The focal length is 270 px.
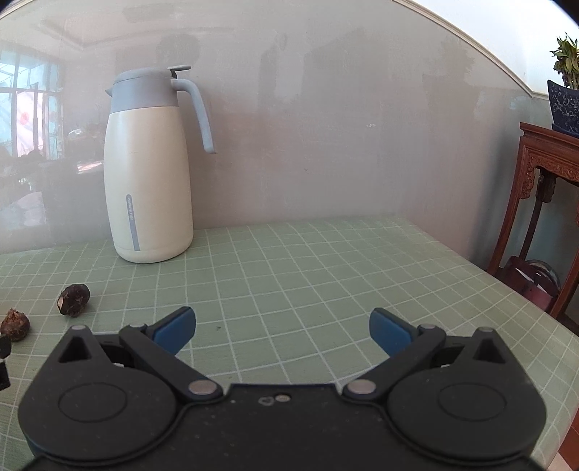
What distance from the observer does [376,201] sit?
1.795ft

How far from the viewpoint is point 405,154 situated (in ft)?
1.718

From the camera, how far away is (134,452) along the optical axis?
33mm

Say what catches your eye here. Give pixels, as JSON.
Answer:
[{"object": "carved dark wooden stand", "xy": [545, 186]}]

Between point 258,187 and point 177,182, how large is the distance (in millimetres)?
172

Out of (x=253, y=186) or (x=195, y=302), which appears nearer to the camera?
(x=195, y=302)

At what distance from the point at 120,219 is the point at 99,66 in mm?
273

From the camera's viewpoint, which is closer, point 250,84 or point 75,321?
point 75,321

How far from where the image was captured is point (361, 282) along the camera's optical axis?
321 mm

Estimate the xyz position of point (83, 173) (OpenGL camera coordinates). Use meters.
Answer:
(-0.339, 0.124, -0.350)

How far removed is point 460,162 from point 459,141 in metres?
0.058

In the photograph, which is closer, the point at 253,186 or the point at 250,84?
the point at 250,84

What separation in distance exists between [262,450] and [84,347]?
0.227 feet

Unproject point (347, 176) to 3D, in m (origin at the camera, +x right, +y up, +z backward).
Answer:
(0.123, 0.138, -0.504)

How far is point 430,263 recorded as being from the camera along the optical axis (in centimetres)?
36.8

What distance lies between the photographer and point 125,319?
0.761 ft

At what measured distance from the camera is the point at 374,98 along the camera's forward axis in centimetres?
45.1

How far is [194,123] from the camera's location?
376mm
